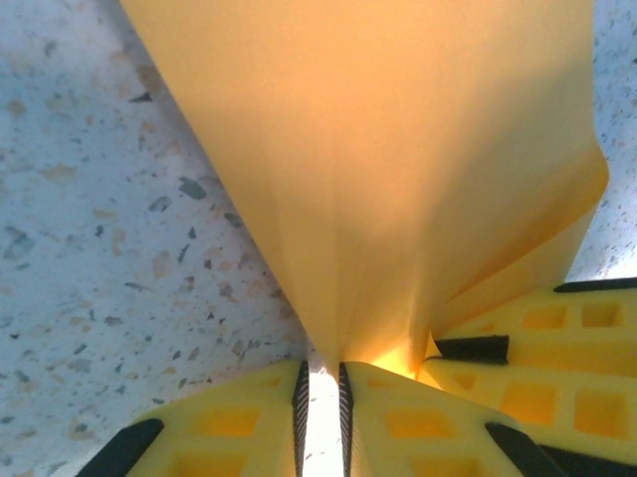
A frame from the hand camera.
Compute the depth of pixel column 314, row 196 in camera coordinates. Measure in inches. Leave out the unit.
2.9
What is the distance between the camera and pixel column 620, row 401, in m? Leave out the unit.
0.068
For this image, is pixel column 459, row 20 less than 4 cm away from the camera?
No.
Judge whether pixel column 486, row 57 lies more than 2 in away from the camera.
Yes.
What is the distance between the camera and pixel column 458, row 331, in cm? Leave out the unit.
10.3
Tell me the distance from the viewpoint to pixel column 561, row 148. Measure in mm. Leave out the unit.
101
